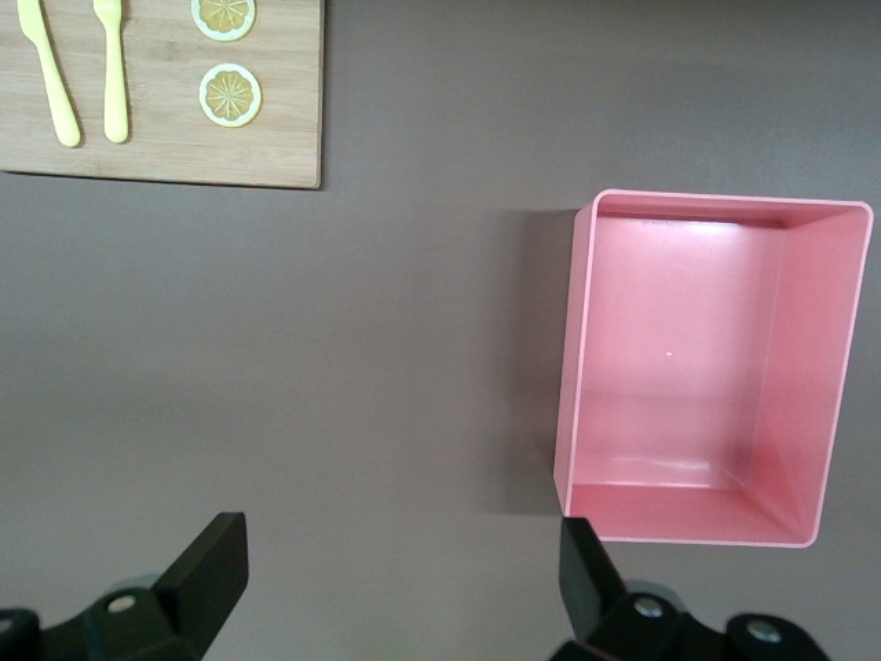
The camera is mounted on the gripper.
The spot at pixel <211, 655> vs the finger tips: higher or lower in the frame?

lower

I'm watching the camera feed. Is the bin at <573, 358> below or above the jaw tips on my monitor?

above

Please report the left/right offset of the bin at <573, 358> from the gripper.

5.4 in right

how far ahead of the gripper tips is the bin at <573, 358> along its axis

13.6 in

